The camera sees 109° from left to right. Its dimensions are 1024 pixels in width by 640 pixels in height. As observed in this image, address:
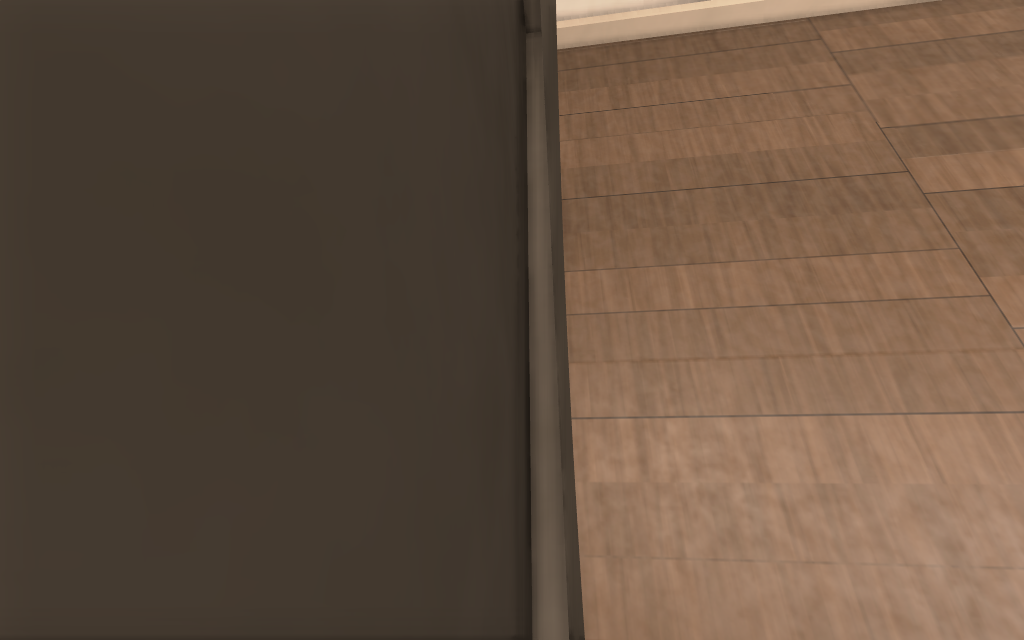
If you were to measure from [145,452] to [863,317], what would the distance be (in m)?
1.430

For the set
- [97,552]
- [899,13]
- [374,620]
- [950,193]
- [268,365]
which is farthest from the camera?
[899,13]

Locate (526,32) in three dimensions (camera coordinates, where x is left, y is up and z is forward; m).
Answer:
(-0.075, 1.480, 1.892)

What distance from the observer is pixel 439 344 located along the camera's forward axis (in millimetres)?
253

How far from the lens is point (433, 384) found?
0.779 ft

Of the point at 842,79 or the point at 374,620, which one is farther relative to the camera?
the point at 842,79

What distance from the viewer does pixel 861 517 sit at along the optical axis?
0.832 meters

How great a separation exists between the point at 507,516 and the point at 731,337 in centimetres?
85.7

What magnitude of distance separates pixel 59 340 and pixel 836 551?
47.30 inches

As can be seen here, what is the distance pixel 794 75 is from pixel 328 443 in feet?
6.959

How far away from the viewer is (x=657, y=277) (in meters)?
1.169

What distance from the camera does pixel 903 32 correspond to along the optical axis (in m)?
1.544

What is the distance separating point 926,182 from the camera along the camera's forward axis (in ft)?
3.949

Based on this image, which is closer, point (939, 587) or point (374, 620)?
point (374, 620)

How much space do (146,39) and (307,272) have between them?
62 millimetres

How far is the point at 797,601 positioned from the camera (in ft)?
2.564

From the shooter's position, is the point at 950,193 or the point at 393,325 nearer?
the point at 393,325

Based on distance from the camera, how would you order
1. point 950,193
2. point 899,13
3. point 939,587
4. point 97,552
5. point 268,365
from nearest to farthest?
point 97,552 < point 268,365 < point 939,587 < point 950,193 < point 899,13

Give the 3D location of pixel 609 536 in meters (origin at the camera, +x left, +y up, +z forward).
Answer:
(-0.232, -0.515, 0.875)

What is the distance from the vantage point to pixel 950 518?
81.2 cm

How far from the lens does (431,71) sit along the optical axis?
10.36 inches

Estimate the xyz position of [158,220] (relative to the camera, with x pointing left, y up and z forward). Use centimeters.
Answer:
(7.2, 2.0, 7.5)

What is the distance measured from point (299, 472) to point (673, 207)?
1401 millimetres
